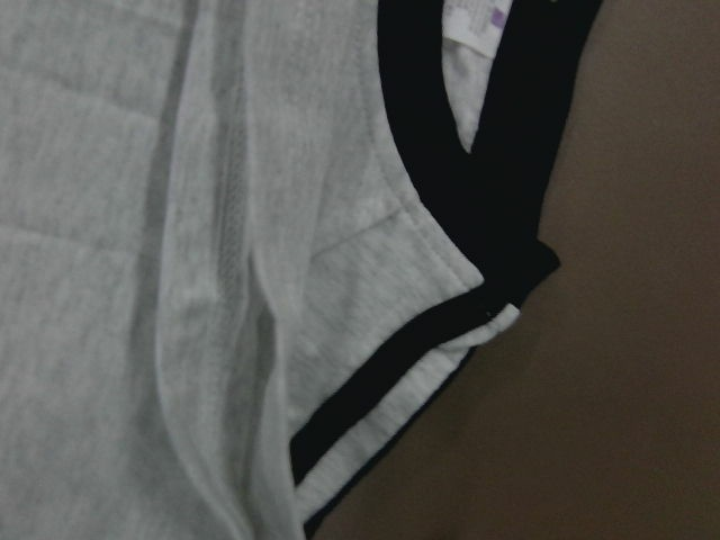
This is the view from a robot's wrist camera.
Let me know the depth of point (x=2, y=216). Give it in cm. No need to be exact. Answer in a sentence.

Looking through the camera, point (x=2, y=216) is about 14 cm away.

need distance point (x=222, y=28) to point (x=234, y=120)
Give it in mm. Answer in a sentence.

The estimated distance from point (x=234, y=120) to point (x=222, y=28) is 26 mm.

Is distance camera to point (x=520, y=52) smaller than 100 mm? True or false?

False

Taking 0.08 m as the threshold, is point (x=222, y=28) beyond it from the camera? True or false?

True

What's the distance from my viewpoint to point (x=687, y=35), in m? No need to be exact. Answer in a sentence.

Along the camera's viewing axis, point (x=687, y=35) is 0.18 m out.

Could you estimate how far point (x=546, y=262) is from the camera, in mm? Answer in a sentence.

Relative to the camera, point (x=546, y=262) sits at a depth of 165 mm.

